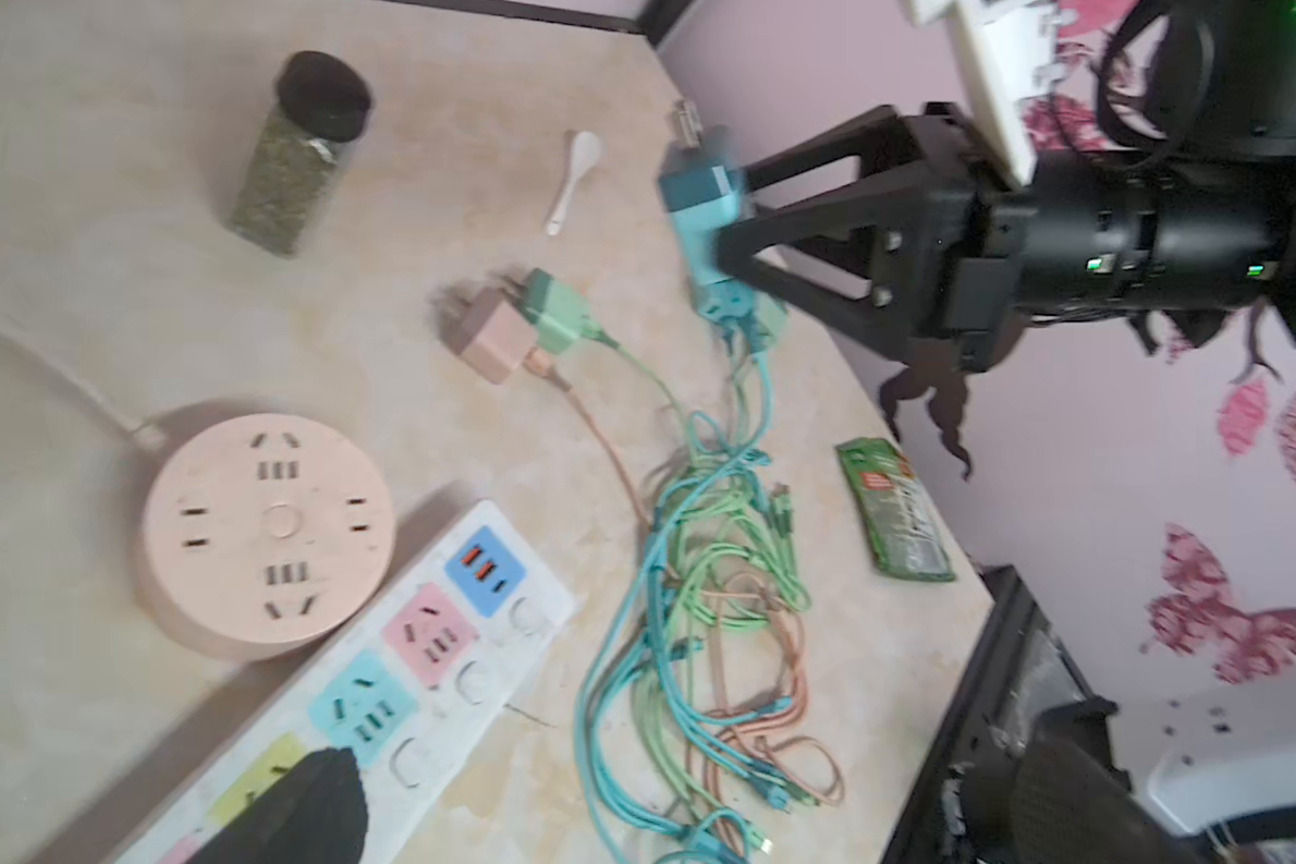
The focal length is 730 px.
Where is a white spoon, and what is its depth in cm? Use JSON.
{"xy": [581, 140], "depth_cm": 64.5}
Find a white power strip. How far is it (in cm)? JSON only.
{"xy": [400, 693], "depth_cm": 32.5}
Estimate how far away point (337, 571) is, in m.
0.333
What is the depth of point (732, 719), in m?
0.465
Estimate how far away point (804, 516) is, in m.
0.623
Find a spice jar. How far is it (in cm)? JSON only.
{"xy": [313, 130], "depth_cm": 35.3}
